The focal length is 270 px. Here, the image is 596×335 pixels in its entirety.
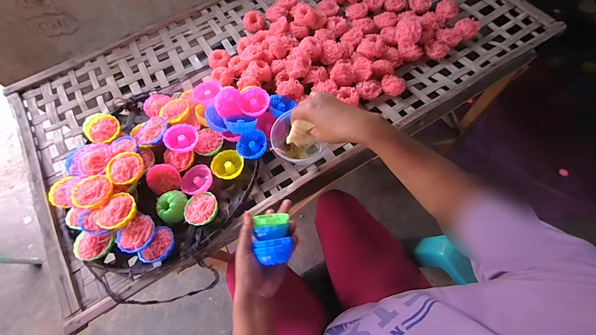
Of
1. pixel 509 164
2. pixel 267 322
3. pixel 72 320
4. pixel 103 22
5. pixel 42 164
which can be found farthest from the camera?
pixel 509 164

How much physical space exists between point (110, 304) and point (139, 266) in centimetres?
6.8

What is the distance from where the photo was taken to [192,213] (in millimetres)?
471

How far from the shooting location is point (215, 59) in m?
0.638

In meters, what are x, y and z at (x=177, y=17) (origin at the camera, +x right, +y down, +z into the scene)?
(-0.323, -0.403, 0.726)

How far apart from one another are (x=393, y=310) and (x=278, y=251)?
0.166 meters

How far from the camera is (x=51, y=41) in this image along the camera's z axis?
78.1 centimetres

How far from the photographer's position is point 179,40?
692mm

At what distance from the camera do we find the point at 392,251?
0.567 meters

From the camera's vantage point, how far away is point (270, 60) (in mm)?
616

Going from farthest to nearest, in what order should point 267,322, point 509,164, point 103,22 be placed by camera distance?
point 509,164
point 103,22
point 267,322

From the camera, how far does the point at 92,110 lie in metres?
0.620

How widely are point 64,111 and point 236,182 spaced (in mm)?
460

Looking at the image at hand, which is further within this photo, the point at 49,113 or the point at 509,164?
the point at 509,164

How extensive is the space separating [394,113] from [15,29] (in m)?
1.006

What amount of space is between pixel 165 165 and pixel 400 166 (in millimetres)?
408

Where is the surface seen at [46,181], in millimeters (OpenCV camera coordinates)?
(-511, 29, 550)

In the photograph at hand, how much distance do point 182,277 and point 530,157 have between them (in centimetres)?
151.8

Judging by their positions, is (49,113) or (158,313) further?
(158,313)

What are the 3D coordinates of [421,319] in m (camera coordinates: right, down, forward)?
(0.134, 0.166, 0.295)

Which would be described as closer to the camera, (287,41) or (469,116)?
(287,41)

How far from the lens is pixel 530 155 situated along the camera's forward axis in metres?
1.157

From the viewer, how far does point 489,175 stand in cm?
119.7
